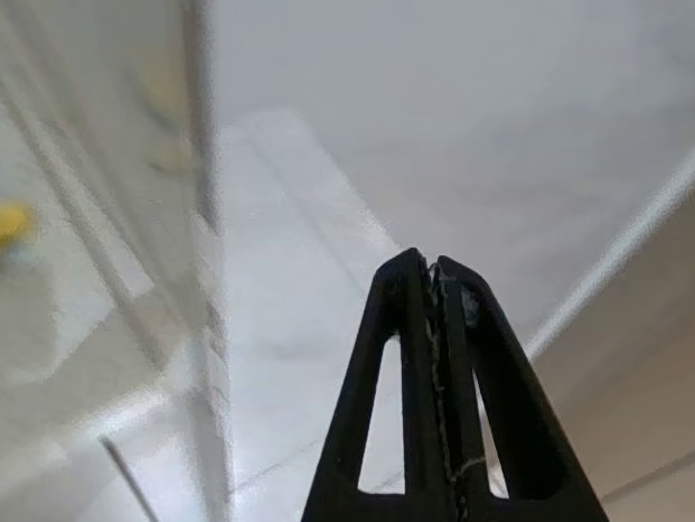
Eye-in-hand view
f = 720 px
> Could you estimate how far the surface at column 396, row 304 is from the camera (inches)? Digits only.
4.6
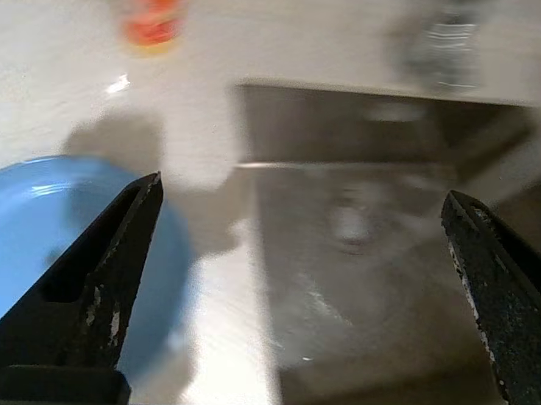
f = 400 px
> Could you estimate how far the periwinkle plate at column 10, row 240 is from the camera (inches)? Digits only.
12.4
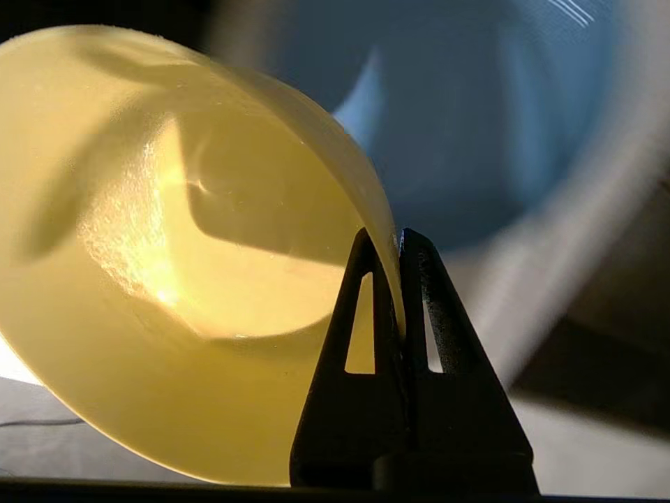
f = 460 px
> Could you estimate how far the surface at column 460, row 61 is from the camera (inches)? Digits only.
9.9
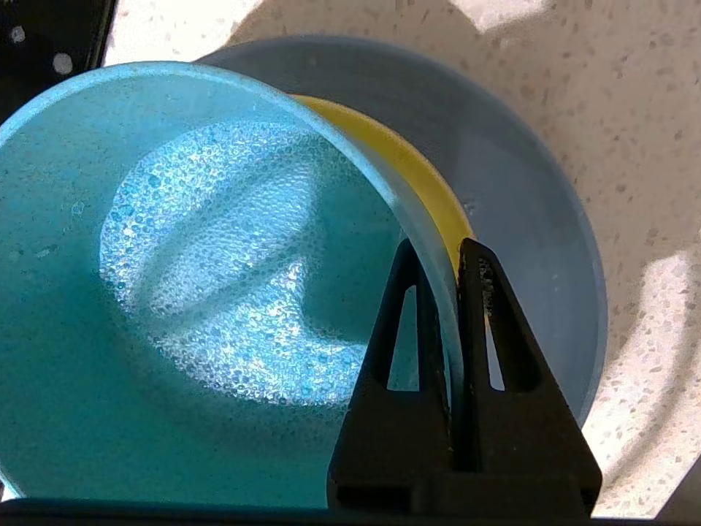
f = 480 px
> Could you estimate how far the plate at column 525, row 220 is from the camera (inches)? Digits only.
6.7
